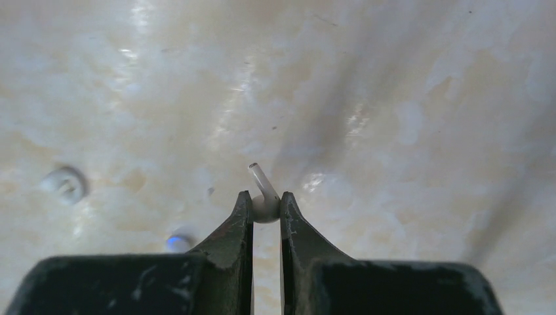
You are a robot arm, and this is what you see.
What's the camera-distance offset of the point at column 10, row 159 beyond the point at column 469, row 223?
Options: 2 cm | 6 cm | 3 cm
3 cm
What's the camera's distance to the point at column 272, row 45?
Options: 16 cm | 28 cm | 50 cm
16 cm
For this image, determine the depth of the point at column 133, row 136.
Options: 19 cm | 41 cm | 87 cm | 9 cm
19 cm
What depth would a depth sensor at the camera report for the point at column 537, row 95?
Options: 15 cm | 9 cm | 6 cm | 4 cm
15 cm
